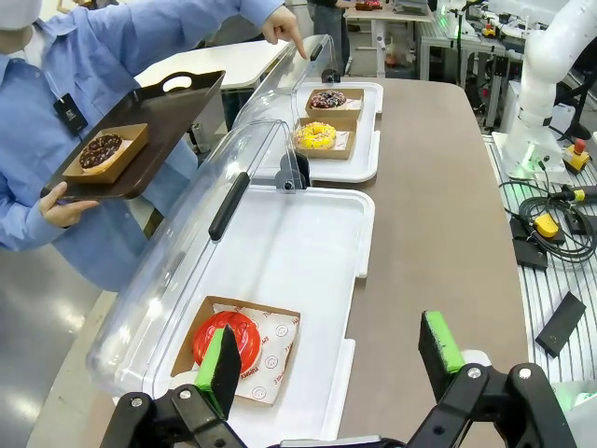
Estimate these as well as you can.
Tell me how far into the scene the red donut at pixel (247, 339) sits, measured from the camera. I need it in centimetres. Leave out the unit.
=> 41.6
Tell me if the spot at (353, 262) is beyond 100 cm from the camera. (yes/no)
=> No
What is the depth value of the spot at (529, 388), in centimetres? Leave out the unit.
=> 8.1
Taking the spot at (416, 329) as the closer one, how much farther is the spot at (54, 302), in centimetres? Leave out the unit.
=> 115.8
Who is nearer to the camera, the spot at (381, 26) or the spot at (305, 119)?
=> spot at (305, 119)
